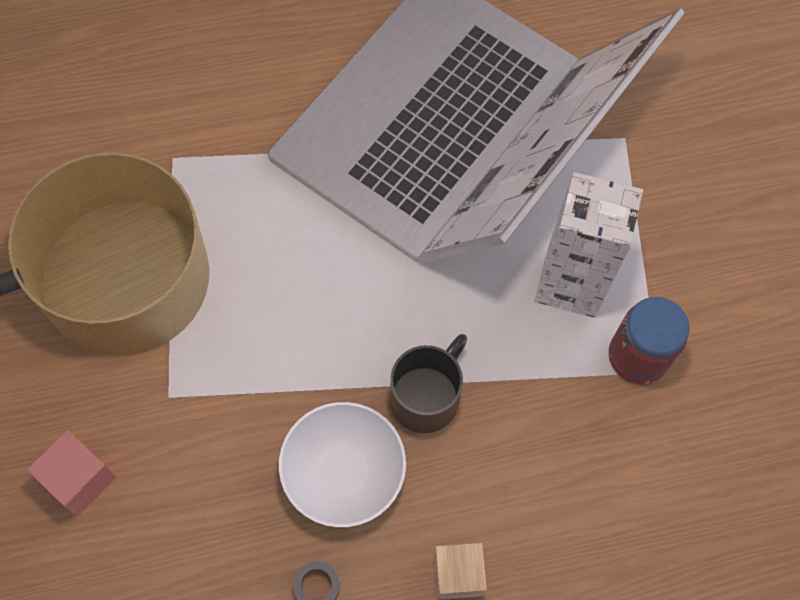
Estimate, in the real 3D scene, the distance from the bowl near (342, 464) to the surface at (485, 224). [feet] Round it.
1

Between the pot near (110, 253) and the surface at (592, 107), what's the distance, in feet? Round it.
2

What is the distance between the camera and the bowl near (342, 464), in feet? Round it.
4

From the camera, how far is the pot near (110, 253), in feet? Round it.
4

